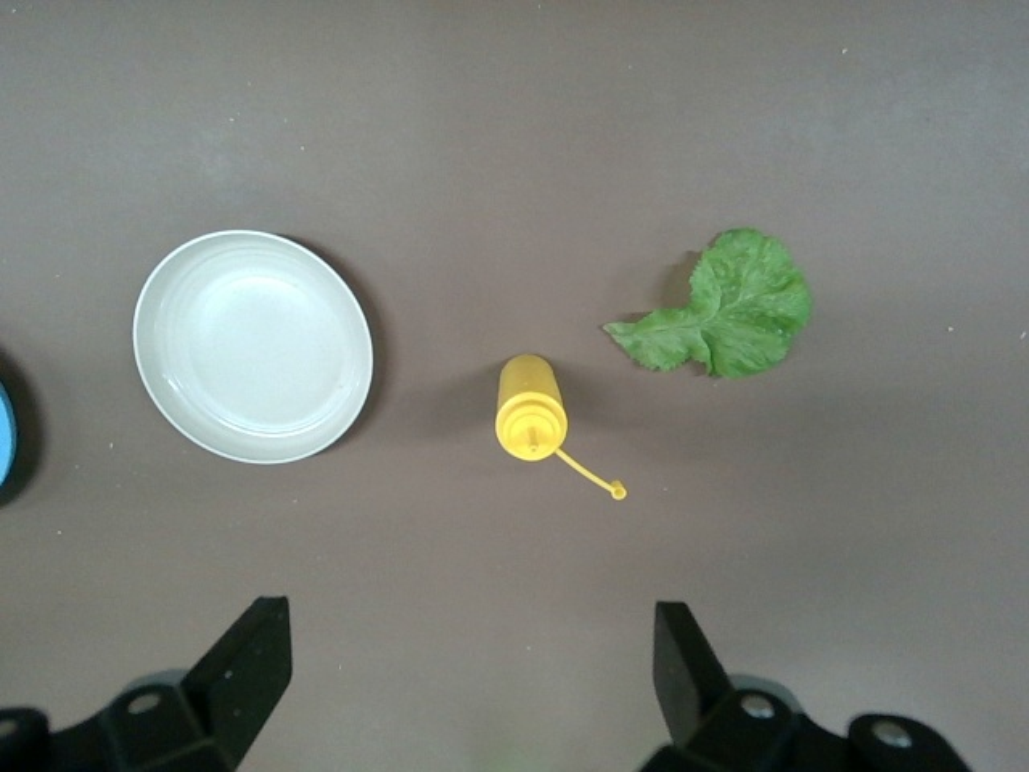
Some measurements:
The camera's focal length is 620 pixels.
How about the beige plate, does it exceed 100 millimetres across? Answer yes or no.
yes
What is the depth value of the green lettuce leaf? Give it in millimeters.
521 millimetres
How much is the distance from the yellow squeeze bottle at column 531, row 406 to the green lettuce leaf at column 725, row 307? Give it in millimeters.
217 millimetres
